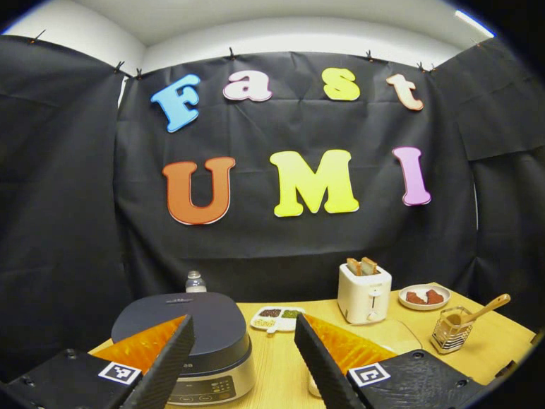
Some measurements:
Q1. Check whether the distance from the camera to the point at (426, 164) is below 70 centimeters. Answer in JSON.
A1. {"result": false}

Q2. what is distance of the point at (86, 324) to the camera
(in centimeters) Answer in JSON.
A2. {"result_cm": 53.8}

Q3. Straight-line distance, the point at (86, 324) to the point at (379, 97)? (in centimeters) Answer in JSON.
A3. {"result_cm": 181.1}

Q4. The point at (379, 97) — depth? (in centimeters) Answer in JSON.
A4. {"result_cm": 96.6}

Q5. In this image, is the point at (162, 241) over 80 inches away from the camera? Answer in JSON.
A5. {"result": false}

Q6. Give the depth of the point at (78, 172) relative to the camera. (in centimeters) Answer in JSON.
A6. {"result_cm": 66.4}

